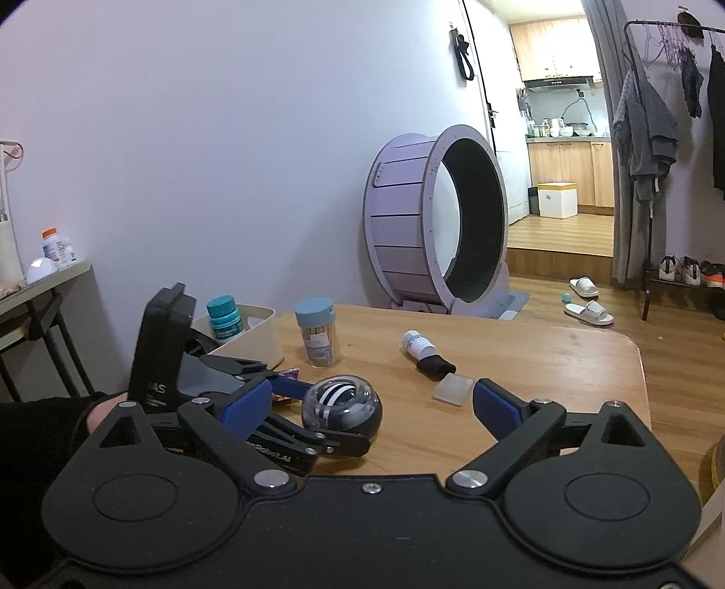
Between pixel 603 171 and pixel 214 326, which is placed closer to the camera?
pixel 214 326

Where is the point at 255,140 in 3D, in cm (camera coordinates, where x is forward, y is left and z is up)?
(101.8, 39.9, 55.4)

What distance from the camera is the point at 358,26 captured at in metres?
1.217

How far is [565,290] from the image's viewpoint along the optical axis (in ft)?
5.610

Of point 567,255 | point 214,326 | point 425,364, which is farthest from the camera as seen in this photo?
point 567,255

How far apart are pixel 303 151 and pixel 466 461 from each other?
119.9 centimetres

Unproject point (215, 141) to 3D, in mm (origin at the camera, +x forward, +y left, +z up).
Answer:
(913, 501, 513)

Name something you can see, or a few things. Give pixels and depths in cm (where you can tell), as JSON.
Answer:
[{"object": "large purple wheel", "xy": [435, 218]}, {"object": "teal-capped bottle", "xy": [224, 317], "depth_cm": 45.9}, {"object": "cream container", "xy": [249, 335], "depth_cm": 40.0}]

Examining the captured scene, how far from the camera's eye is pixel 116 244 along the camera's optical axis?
0.750 metres

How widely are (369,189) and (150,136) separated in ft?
2.715

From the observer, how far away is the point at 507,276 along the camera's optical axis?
5.687 ft

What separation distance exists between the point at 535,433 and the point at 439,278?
116.1 cm

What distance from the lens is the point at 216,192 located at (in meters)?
0.959

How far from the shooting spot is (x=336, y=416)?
26.5cm

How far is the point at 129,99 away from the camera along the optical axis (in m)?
0.669

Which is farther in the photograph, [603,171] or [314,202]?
[603,171]

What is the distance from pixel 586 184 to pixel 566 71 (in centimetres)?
126.0

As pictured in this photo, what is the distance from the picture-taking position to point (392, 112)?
1474 millimetres
